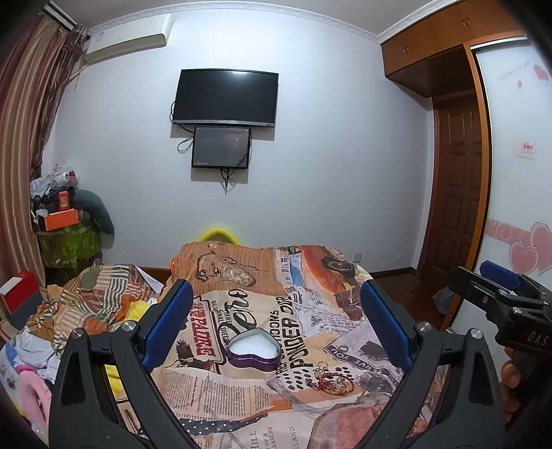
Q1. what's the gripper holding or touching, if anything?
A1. It isn't holding anything between its jaws.

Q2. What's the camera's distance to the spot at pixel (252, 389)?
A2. 0.26m

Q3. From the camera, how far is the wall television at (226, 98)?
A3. 1.26m

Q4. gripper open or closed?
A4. Open, jaws apart

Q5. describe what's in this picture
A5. A bedroom seen from a gripper camera, with a heart-shaped container and a small red and yellow loop on a bed with a newspaper-print cover, two screens on the far wall, and clutter along the left side.

